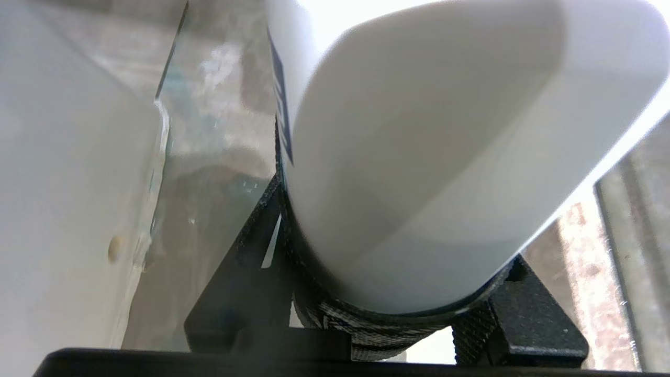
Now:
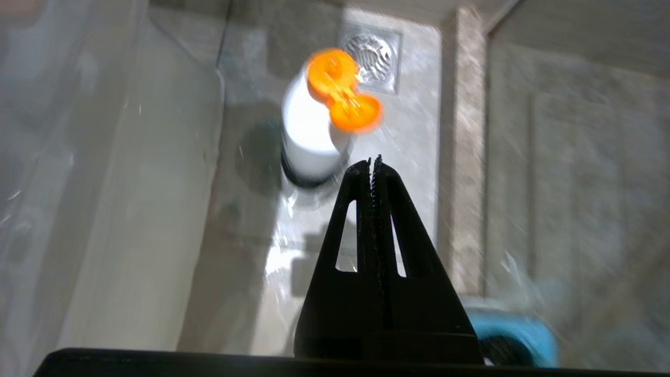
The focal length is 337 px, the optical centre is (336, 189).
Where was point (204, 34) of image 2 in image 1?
[141, 48]
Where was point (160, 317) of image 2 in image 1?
out of view
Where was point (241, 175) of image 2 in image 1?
[190, 283]
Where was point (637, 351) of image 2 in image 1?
out of view
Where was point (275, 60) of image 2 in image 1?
[255, 87]
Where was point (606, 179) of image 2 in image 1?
out of view
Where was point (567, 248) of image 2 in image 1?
out of view
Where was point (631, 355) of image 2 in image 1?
out of view
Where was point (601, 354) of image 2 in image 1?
out of view
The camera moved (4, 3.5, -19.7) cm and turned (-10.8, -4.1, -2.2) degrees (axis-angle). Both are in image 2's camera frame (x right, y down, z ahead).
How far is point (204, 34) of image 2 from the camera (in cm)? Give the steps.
In image 1: (141, 48)
Lens distortion: small
Corrected for the turn = (141, 48) rotated by (10.8, 4.1, 2.2) degrees = (161, -34)
Parallax in y = -34 − 34 = -68 px
Pixels from centre = -34 − 189 = -223 px
Depth = (focal length × move down − pixels from centre × move ahead) ÷ parallax = (337 × 3.5 − (-223) × (-19.7)) ÷ (-68) = (1179.5 − 4393.1) ÷ (-68) = -3213.6 ÷ (-68) = 47.3 cm
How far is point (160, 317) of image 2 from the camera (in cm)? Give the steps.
In image 1: out of view, so can't triangulate
Estimated depth ≈ 39.2 cm
